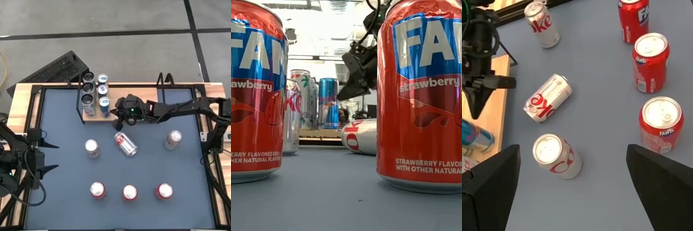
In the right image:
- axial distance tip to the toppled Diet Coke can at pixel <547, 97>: 36.9cm.
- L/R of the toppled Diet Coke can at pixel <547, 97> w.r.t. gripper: Left.
